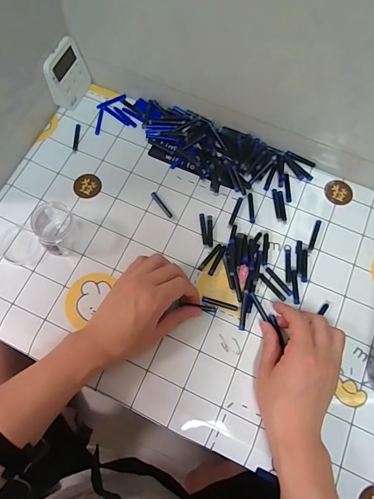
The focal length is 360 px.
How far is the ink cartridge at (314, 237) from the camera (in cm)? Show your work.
Edge pixels: (319, 219), (309, 251)
True span ≈ 4.5 cm
Span in the image = √((319 - 309)² + (251 - 219)²) = 34 px
Distance from the camera = focal length × true span / span in the image = 360 × 4.5 / 34 = 47.6 cm
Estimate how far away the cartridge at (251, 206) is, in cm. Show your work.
Edge pixels: (250, 192), (252, 223)
True span ≈ 4.5 cm
Span in the image = √((252 - 250)² + (223 - 192)²) = 31 px
Distance from the camera = focal length × true span / span in the image = 360 × 4.5 / 31 = 52.3 cm
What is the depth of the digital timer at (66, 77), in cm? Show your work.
Edge pixels: (55, 47), (78, 104)
True span ≈ 9.2 cm
Span in the image = √((78 - 55)² + (104 - 47)²) = 61 px
Distance from the camera = focal length × true span / span in the image = 360 × 9.2 / 61 = 54.3 cm
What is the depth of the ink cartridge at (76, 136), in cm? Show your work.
Edge pixels: (78, 124), (75, 151)
True span ≈ 4.3 cm
Span in the image = √((78 - 75)² + (151 - 124)²) = 27 px
Distance from the camera = focal length × true span / span in the image = 360 × 4.3 / 27 = 57.3 cm
